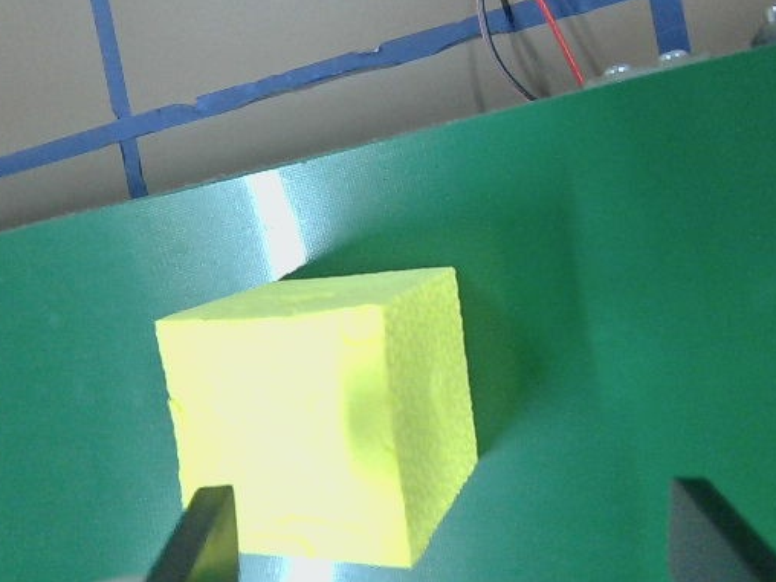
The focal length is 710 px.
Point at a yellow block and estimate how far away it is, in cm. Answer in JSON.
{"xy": [320, 394], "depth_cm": 16.4}
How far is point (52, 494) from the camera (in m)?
0.268
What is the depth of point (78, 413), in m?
0.260
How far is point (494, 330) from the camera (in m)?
0.203
